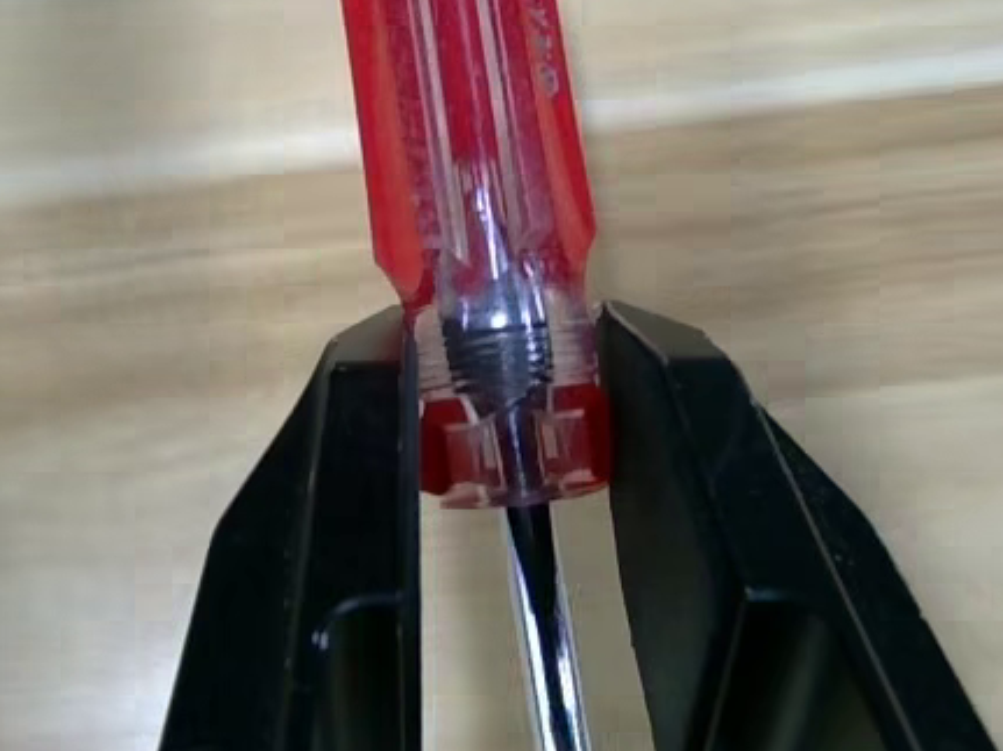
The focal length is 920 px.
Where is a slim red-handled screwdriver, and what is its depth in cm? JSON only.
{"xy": [457, 77], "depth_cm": 10.4}
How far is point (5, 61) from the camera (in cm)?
18.9
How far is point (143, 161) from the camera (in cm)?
18.4
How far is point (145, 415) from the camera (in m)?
0.164
